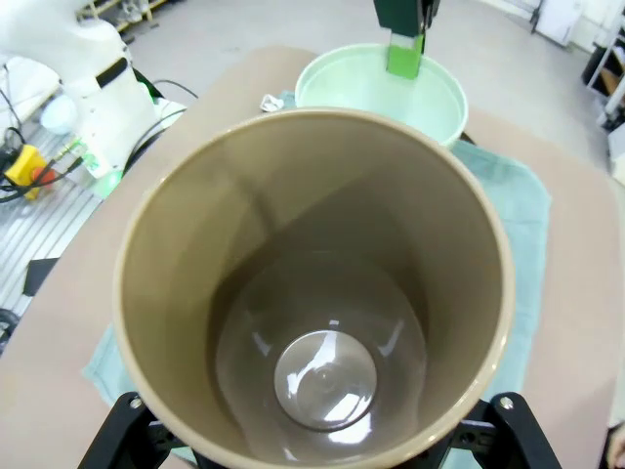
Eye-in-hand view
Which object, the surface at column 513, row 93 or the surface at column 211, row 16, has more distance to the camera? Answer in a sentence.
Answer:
Between the surface at column 513, row 93 and the surface at column 211, row 16, the greater distance from the camera belongs to the surface at column 211, row 16.
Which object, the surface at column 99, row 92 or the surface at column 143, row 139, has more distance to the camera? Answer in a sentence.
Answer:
Between the surface at column 99, row 92 and the surface at column 143, row 139, the greater distance from the camera belongs to the surface at column 143, row 139.
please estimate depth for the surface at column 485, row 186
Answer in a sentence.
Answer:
Along the camera's viewing axis, the surface at column 485, row 186 is 36.2 centimeters out.
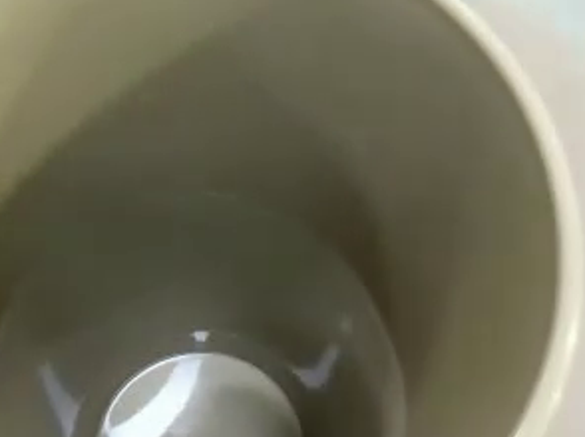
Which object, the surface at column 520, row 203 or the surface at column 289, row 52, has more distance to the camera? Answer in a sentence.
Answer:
Between the surface at column 520, row 203 and the surface at column 289, row 52, the greater distance from the camera belongs to the surface at column 289, row 52.
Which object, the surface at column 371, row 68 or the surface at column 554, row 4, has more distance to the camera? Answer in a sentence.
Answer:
Between the surface at column 371, row 68 and the surface at column 554, row 4, the greater distance from the camera belongs to the surface at column 554, row 4.
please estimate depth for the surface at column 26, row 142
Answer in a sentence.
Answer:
Along the camera's viewing axis, the surface at column 26, row 142 is 11.1 centimeters out.
